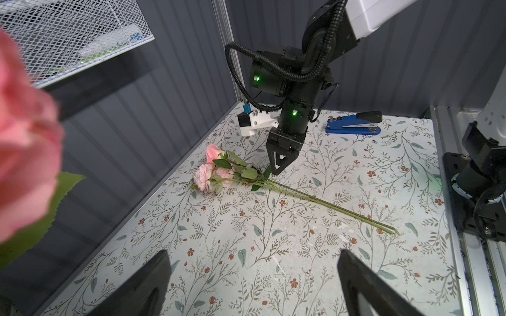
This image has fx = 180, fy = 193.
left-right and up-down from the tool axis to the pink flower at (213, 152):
11.0 cm to the left / 12.2 cm down
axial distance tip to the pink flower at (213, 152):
38.6 cm
